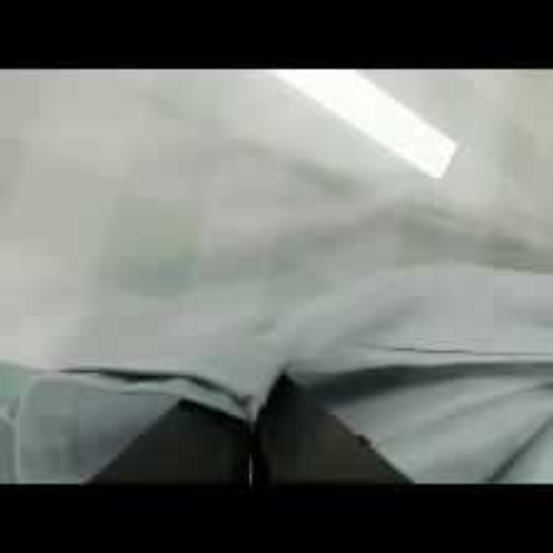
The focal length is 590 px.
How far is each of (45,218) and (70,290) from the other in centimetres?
2.8

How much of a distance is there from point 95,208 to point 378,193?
0.524 ft

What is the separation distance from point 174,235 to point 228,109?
67mm

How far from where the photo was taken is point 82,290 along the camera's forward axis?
9.04 inches

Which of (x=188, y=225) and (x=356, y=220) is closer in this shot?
(x=188, y=225)

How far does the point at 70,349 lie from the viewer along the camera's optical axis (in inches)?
8.87

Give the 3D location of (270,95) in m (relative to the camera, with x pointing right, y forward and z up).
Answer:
(0.006, 0.287, 0.093)

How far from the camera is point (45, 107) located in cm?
22.6

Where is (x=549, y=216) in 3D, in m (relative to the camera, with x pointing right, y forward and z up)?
(0.206, 0.419, 0.050)

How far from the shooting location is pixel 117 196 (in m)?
0.240

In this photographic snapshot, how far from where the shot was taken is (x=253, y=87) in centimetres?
28.2

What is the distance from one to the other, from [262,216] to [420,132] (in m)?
0.129

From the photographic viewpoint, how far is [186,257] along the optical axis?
0.839 feet

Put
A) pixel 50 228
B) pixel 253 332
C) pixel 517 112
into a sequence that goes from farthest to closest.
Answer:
1. pixel 517 112
2. pixel 253 332
3. pixel 50 228

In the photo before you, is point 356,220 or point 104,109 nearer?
point 104,109

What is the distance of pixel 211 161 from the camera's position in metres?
0.266

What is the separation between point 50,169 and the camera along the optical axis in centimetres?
22.6

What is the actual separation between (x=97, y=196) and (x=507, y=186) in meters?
0.280

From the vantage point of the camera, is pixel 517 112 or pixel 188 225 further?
pixel 517 112

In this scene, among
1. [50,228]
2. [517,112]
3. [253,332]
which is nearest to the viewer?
[50,228]

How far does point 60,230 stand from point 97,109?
52 millimetres

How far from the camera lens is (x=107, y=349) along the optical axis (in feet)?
0.766

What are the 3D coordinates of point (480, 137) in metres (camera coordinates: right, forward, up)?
(0.143, 0.381, 0.096)
